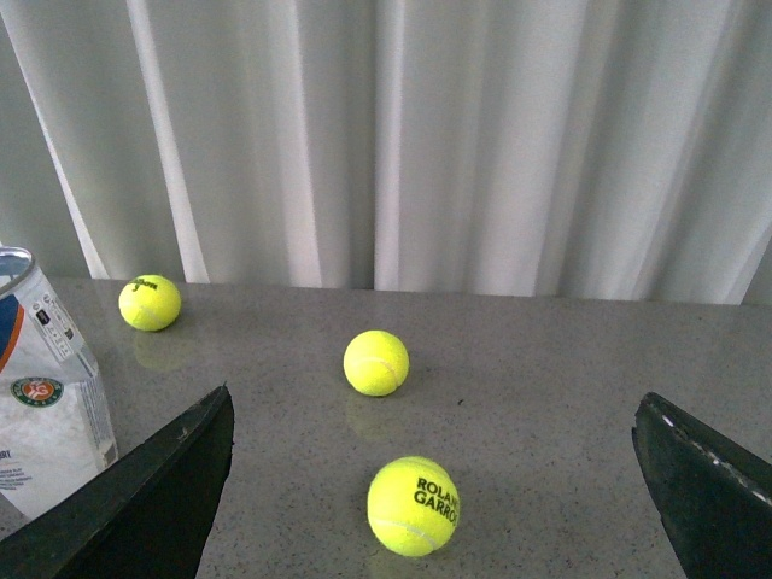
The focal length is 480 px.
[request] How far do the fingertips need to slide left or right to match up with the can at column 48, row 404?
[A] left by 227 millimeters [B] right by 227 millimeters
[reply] [A]
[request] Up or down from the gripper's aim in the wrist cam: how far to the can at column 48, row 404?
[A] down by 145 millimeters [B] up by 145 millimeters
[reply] [A]
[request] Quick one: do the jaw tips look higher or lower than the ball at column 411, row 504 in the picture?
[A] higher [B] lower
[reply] [A]
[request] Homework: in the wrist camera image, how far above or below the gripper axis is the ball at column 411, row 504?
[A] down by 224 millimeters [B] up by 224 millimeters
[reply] [A]
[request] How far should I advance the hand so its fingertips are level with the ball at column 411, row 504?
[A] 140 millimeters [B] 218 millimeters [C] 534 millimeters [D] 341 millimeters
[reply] [A]
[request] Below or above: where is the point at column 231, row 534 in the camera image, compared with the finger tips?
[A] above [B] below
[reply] [B]
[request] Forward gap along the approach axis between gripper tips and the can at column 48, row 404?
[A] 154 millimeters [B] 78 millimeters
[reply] [A]
